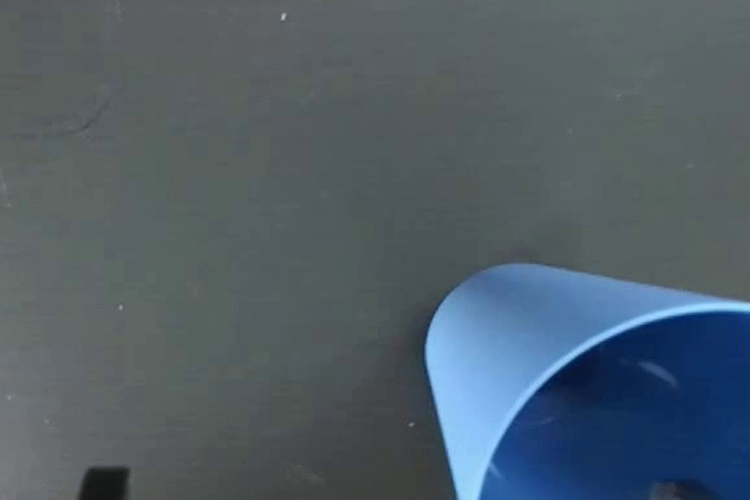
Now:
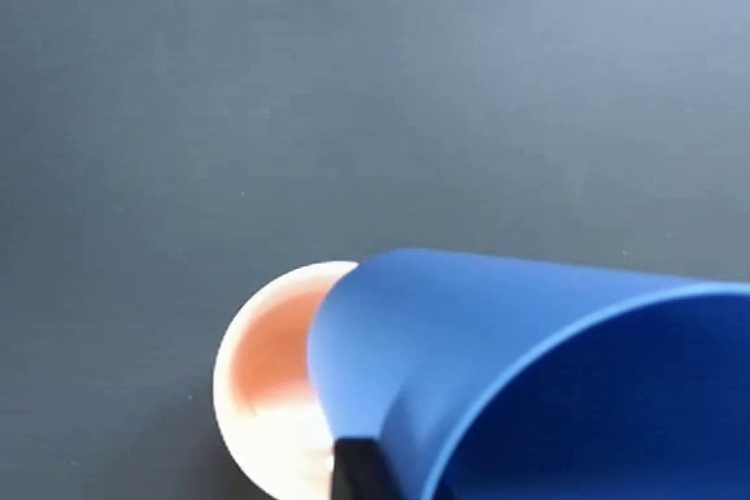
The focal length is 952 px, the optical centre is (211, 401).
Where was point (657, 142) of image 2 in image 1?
out of view
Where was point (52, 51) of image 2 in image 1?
out of view
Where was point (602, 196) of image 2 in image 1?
out of view
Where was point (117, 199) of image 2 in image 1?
out of view
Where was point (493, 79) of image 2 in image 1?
out of view
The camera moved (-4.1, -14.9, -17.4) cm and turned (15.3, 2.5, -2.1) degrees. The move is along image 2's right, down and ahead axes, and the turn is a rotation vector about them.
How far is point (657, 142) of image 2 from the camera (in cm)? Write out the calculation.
Match in image 1: out of view, so can't triangulate
Depth by eye ≈ 49.5 cm
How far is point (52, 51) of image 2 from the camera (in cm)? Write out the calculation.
Match in image 1: out of view, so can't triangulate
Depth by eye ≈ 50.0 cm
